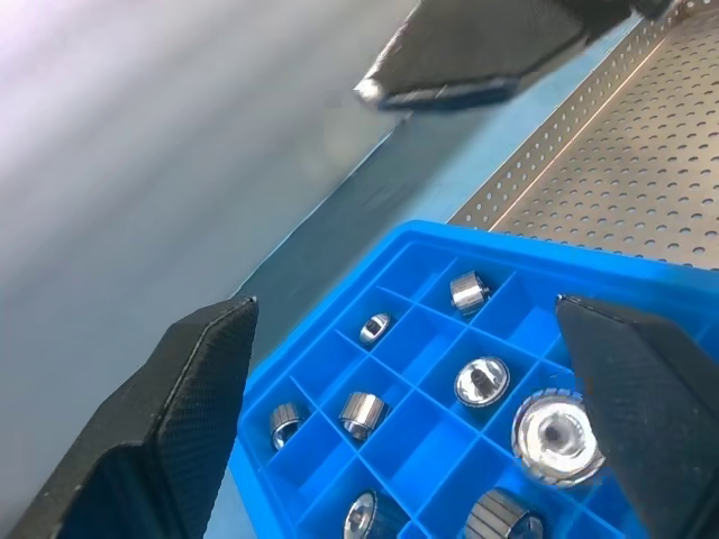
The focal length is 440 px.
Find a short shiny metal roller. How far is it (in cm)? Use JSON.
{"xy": [553, 437], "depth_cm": 21.9}
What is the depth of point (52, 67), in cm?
45.0
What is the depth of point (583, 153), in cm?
42.2
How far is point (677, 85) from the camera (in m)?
0.410
